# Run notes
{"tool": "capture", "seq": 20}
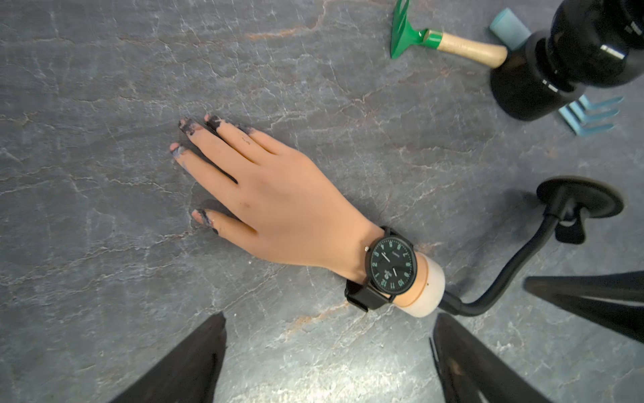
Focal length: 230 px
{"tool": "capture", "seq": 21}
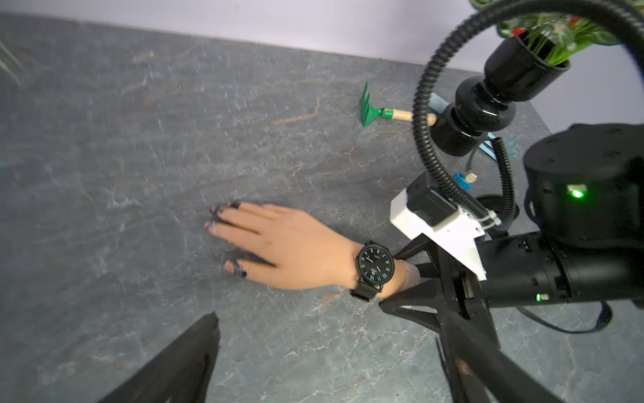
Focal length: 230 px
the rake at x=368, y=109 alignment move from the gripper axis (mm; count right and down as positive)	(+80, -38)
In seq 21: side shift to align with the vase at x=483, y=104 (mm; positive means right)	+257
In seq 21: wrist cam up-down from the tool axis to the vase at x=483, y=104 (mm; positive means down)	-50
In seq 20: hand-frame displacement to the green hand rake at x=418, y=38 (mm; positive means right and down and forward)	(+115, -128, +270)
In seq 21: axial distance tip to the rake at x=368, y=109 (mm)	372
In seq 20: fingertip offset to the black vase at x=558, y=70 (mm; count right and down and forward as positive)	(+255, -94, +217)
